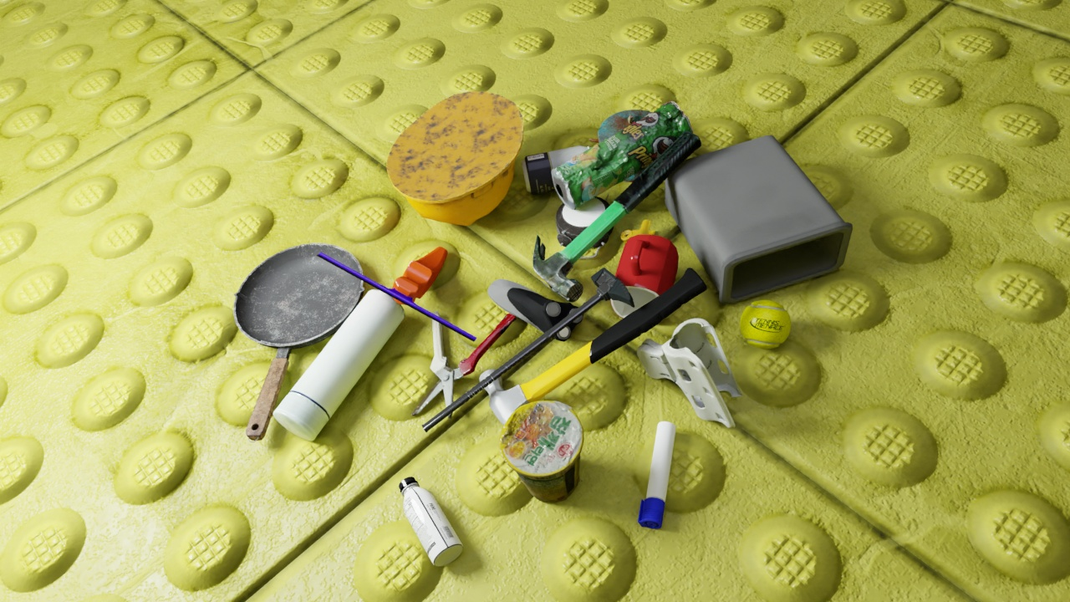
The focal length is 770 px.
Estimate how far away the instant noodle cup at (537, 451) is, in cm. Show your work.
Opposite edges: (541, 400), (542, 501)
Physical size across the line of sight ≈ 12.2 cm
Size in pixels = sqrt((542 - 541)^2 + (501 - 400)^2) = 101 px
Depth = focal length * physical size / size in pixels = 770 * 12.2 / 101 = 93.0 cm
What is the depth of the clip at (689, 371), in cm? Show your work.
Opposite edges: (681, 323), (732, 427)
Physical size across the line of sight ≈ 14.8 cm
Size in pixels = sqrt((732 - 681)^2 + (427 - 323)^2) = 116 px
Depth = focal length * physical size / size in pixels = 770 * 14.8 / 116 = 98.2 cm
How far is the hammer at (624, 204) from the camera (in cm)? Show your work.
Opposite edges: (688, 132), (558, 295)
Physical size across the line of sight ≈ 30.8 cm
Size in pixels = sqrt((688 - 558)^2 + (295 - 132)^2) = 208 px
Depth = focal length * physical size / size in pixels = 770 * 30.8 / 208 = 114.0 cm
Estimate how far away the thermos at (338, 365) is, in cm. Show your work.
Opposite edges: (390, 296), (289, 431)
Physical size across the line of sight ≈ 23.7 cm
Size in pixels = sqrt((390 - 289)^2 + (431 - 296)^2) = 169 px
Depth = focal length * physical size / size in pixels = 770 * 23.7 / 169 = 108.0 cm
